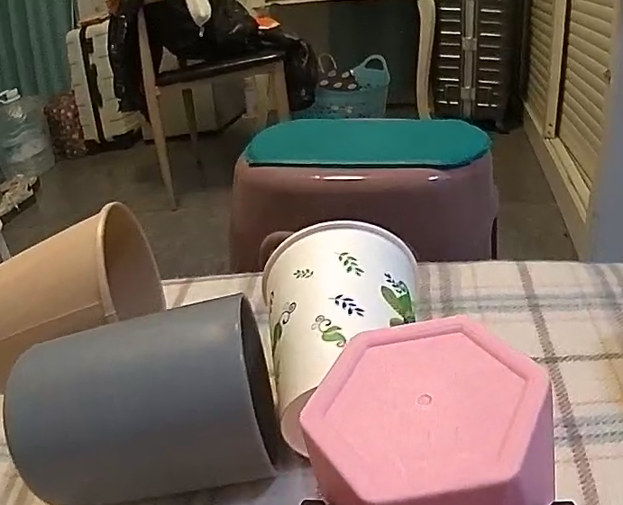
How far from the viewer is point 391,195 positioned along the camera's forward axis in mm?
614

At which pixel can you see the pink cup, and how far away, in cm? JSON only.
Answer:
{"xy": [435, 480], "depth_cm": 9.3}

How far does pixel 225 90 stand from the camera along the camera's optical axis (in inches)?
99.85

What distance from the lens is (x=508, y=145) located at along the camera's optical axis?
80.56 inches

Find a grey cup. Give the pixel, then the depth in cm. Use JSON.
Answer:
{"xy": [142, 403], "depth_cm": 17.8}

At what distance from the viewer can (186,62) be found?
5.642ft

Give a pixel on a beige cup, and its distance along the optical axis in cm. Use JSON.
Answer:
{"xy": [65, 300], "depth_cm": 23.9}

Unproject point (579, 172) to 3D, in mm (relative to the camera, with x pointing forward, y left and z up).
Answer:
(1481, -760, 262)

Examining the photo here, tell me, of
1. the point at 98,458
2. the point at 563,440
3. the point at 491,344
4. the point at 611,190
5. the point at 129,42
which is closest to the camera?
the point at 491,344

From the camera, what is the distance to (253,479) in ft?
0.636

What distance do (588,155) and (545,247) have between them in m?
0.320

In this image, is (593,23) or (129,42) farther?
(129,42)

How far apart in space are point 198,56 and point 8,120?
1353mm

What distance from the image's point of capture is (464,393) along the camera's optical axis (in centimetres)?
10.8

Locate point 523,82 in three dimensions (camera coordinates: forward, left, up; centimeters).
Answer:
(215.2, -84.1, 75.3)

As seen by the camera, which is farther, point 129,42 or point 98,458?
point 129,42

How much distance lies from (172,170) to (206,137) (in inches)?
13.59

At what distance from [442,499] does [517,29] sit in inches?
90.65

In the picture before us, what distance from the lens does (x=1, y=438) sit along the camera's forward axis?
25.6cm

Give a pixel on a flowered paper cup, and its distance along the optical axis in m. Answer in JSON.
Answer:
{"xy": [340, 309], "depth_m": 0.205}

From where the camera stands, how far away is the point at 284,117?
1684 mm
